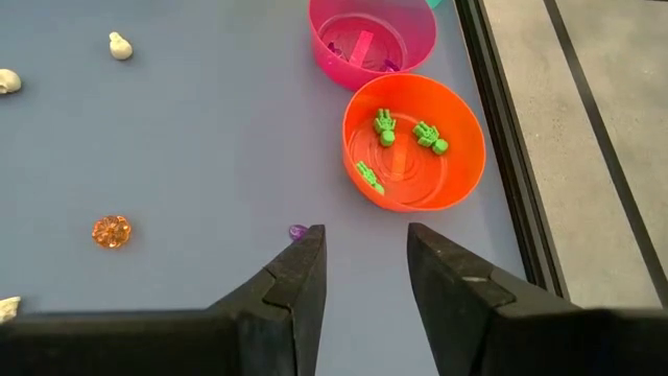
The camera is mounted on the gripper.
Prompt: Would you say the pink bowl located at (344, 63) or the orange pumpkin located at (111, 230) is farther from the camera?
Response: Looks like the pink bowl.

Prompt: Q: distance between the orange bowl located at (458, 166) and the orange pumpkin located at (111, 230)?
Response: I'd say 27.6 cm.

Prompt: Where along the depth axis is pixel (335, 312), counting from the camera?
Response: The camera is 25.4 cm from pixel (335, 312).

